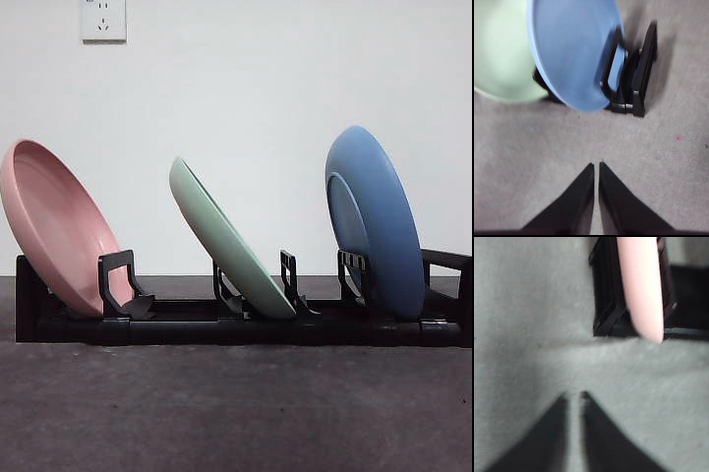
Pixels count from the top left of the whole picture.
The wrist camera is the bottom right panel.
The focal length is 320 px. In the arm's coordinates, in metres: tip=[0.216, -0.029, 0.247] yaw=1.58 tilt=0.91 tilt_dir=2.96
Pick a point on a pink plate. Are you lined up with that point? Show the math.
Pink plate: pixel (637, 247)
Where the gripper would land, going straight down: (521, 470)
Error right in the picture ≈ 0.067 m
Error up in the picture ≈ 0.150 m
Picture right, in the arm's axes = (cos(yaw), sin(yaw)) = (cos(1.58), sin(1.58)) = (-0.009, 1.000)
Picture up, in the arm's axes = (-sin(yaw), cos(yaw)) = (-1.000, -0.009)
Move = error right × picture right + error up × picture up = 0.067 × (-0.009, 1.000) + 0.150 × (-1.000, -0.009) = (-0.151, 0.066) m
New position = tip + move = (0.216, -0.029) + (-0.151, 0.066) = (0.065, 0.037) m
Length of the move = √((-0.151)² + 0.066²) = 0.165 m
Lined up (within 0.02 m)? 0.165 ≥ 0.02, so no
